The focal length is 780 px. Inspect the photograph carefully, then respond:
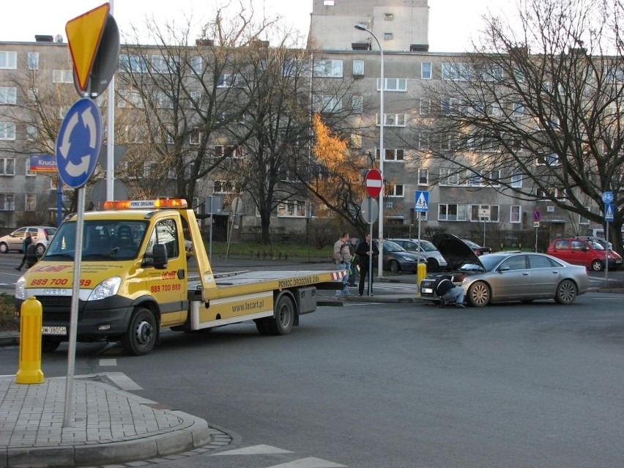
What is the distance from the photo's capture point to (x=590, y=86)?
104ft

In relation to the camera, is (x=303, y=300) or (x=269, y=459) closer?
(x=269, y=459)

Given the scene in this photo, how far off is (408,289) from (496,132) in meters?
8.76

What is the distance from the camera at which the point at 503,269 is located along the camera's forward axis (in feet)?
68.4

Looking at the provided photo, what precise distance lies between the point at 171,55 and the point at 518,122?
18.5m

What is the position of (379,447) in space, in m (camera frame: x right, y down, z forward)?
(0.56, 1.78, 6.50)

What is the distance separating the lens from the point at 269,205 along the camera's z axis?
5416 centimetres

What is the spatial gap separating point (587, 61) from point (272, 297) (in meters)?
21.3

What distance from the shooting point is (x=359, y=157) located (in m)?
45.5

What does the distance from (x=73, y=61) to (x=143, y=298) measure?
229 inches

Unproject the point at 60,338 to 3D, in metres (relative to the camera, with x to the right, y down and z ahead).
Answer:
(-3.68, 1.52, 11.41)

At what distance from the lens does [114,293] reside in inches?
434

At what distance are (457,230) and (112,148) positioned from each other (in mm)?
48743

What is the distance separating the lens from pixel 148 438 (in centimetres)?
614

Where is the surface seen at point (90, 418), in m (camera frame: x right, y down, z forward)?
(-1.92, 1.60, 6.78)

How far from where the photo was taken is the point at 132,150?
3806 cm

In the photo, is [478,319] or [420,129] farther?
[420,129]

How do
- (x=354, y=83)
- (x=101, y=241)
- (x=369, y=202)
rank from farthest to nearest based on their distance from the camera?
(x=354, y=83) > (x=369, y=202) > (x=101, y=241)

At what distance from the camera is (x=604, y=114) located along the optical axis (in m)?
32.4

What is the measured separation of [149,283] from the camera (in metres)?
11.7

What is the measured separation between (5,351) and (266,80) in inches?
1263

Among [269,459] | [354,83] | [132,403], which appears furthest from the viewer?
[354,83]

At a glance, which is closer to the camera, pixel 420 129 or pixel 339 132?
pixel 420 129
